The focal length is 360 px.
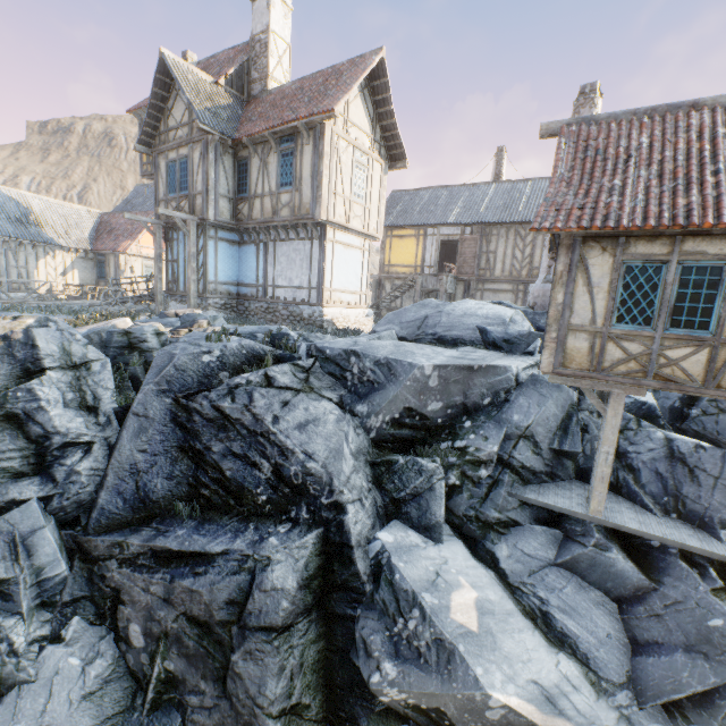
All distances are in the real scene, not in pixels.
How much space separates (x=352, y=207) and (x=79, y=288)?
20.2 metres

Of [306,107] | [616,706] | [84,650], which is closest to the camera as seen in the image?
[84,650]

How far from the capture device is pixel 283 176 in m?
13.1

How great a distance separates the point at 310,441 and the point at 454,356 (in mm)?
4209

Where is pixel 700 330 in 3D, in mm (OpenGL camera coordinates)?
(6257, 599, -6730)

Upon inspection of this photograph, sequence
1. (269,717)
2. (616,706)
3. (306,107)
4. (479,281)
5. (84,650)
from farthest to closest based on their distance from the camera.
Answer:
(479,281), (306,107), (616,706), (84,650), (269,717)

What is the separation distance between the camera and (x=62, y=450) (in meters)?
7.05

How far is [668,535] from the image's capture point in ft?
24.6

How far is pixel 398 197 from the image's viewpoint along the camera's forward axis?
79.2 feet

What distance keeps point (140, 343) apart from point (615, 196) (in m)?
11.1

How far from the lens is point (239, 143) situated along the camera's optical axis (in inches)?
549

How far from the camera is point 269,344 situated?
9023 millimetres

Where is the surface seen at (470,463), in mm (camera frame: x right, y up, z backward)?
(2596, -2431, -8789)

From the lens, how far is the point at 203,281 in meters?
14.8

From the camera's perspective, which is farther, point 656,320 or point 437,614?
point 656,320

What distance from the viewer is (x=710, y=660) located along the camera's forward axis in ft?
21.5

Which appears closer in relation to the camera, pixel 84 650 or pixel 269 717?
pixel 269 717

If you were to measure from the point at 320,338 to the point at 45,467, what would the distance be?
20.1ft

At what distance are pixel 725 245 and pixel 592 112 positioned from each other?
682 cm

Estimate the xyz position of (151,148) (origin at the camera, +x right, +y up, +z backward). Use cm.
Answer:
(-920, 935, -1578)

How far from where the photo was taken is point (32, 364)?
7328 millimetres

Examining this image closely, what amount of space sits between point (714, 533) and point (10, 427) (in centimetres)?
1417
